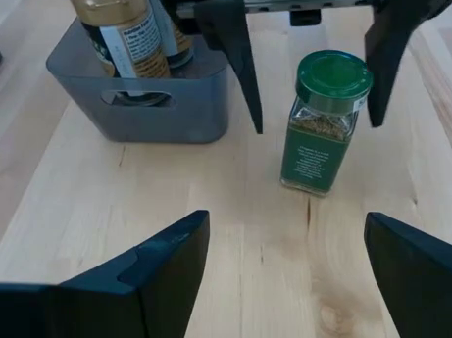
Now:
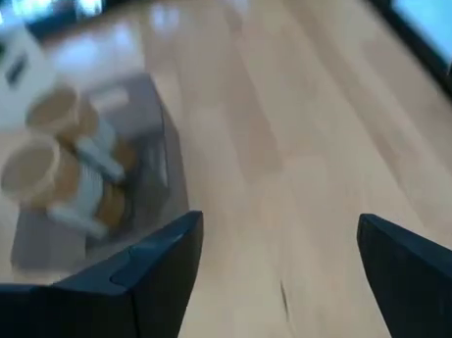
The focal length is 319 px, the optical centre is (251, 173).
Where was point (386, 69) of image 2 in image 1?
out of view
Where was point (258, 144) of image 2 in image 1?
hidden
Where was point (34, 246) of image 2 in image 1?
[70, 67]
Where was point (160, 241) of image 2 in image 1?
on the gripper
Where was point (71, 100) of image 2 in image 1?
out of view
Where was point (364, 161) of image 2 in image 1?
[423, 122]
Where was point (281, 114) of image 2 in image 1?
hidden
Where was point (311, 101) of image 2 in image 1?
hidden
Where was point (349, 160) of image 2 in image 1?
[408, 117]
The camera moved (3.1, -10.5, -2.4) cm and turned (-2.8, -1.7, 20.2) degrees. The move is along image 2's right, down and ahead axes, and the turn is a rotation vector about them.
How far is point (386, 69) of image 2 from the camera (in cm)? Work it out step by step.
Match in image 1: out of view, so can't triangulate
Depth: about 36.7 cm
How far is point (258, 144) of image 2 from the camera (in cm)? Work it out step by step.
Match in image 1: hidden, so can't triangulate
Depth: about 35.5 cm
